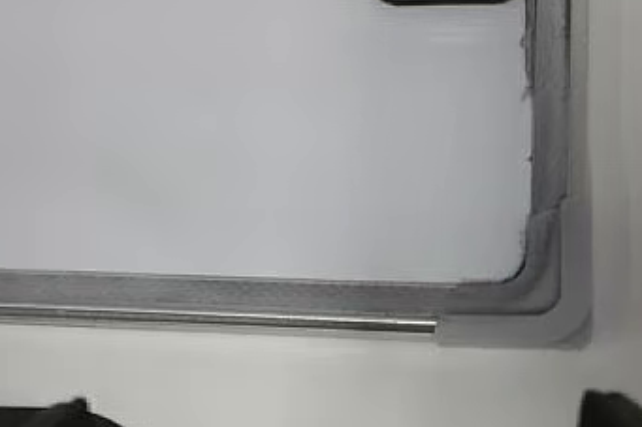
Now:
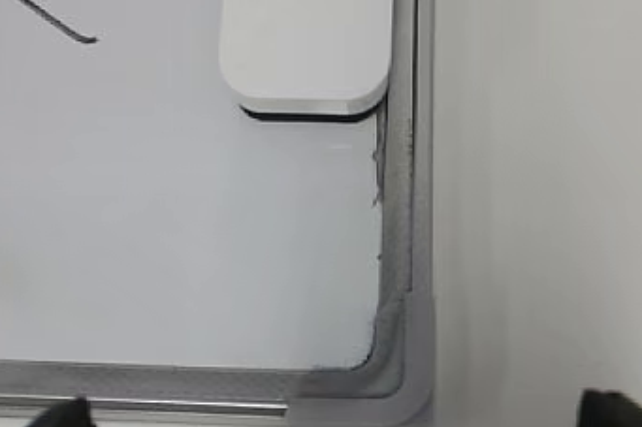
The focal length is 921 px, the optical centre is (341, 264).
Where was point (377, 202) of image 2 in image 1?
[527, 95]
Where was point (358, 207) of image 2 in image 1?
[506, 102]
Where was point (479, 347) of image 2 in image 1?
[641, 253]
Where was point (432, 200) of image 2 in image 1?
[587, 89]
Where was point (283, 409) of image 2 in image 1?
[432, 325]
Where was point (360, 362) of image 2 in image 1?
[511, 274]
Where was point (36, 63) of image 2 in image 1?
out of view
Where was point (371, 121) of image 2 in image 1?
[520, 1]
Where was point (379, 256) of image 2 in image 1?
[530, 157]
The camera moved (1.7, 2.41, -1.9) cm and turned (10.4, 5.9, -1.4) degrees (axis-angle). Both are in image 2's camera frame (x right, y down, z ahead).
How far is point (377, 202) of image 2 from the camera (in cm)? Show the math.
In image 1: (527, 95)
Lens distortion: small
Without the rotation = (527, 95) rotated by (-10.4, -5.9, 1.4) degrees = (429, 269)
Parallax in y = 269 - 202 = 67 px
Pixels from centre = 269 - 264 = 5 px
Depth = (focal length * move down - pixels from centre * move ahead) / parallax = (921 * 2.41 - 5 * (-1.9)) / 67 = (2219.61 - (-9.5)) / 67 = 2229.11 / 67 = 33.3 cm
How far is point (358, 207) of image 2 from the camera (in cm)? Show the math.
In image 1: (506, 102)
Lens distortion: small
Without the rotation = (506, 102) rotated by (-10.4, -5.9, 1.4) degrees = (409, 275)
Parallax in y = 275 - 207 = 68 px
Pixels from centre = 275 - 264 = 11 px
Depth = (focal length * move down - pixels from centre * move ahead) / parallax = (921 * 2.41 - 11 * (-1.9)) / 68 = (2219.61 - (-20.9)) / 68 = 2240.51 / 68 = 32.9 cm
